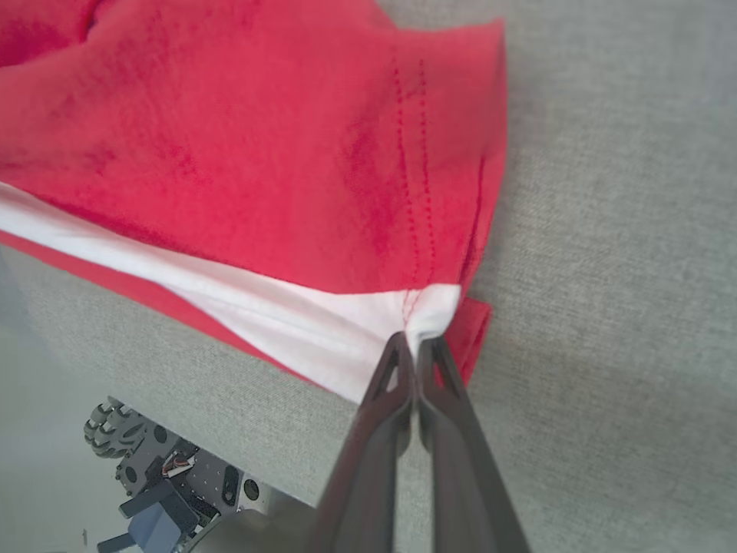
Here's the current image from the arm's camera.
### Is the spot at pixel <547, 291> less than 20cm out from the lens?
yes

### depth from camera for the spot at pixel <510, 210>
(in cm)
About 9.7cm from the camera.

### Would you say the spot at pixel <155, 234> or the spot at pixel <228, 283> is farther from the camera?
The more distant is the spot at pixel <155, 234>.

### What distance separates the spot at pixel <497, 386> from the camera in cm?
Estimated at 10.1cm.

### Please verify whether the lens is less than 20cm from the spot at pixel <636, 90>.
yes

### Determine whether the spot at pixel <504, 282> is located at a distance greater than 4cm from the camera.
yes

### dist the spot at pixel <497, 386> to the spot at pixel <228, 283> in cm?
About 10.3cm apart.

